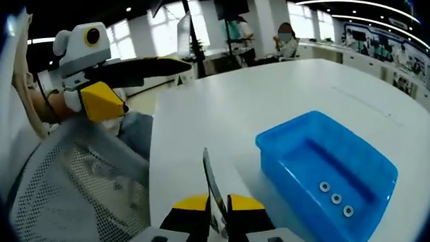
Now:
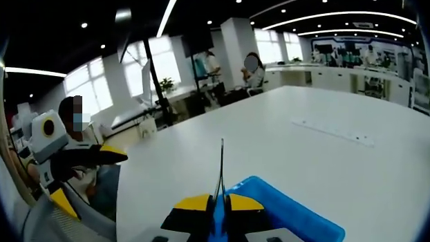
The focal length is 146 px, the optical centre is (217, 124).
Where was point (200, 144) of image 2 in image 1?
[244, 90]
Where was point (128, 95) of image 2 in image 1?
[155, 55]
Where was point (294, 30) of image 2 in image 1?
[328, 10]
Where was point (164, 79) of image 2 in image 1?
hidden
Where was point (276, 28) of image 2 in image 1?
[310, 5]
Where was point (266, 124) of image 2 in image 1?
[307, 83]
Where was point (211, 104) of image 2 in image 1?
[240, 68]
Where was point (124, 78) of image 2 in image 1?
[151, 39]
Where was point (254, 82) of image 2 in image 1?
[287, 52]
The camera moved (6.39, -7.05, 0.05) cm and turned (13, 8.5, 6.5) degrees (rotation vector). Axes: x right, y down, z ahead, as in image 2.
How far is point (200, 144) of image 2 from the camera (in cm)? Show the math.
In image 1: (244, 90)
Lens distortion: small
Corrected for the turn = (244, 90) rotated by (-13, -8.5, -6.5) degrees = (220, 122)
Shift in y = 122 − 144 = -22 px
Pixels from centre = 122 − 124 = -2 px
Depth = (focal length × move down − pixels from centre × move ahead) / shift = (146 × (-7.05) − (-2) × 0.05) / (-22) = (-1029.3 − (-0.1)) / (-22) = -1029.2 / (-22) = 46.8 cm
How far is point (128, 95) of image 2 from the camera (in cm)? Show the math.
In image 1: (155, 55)
Lens distortion: too large to triangulate
Depth ≈ 347.3 cm
